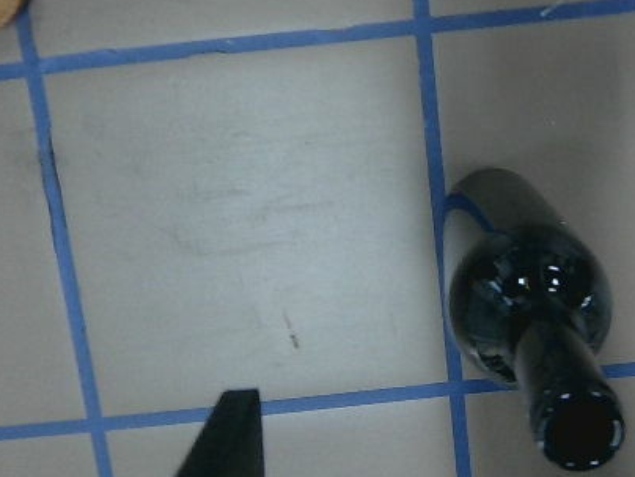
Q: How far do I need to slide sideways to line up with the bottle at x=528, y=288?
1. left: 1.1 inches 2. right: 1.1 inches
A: 2
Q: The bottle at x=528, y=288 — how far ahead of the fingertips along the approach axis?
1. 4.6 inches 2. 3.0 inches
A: 1
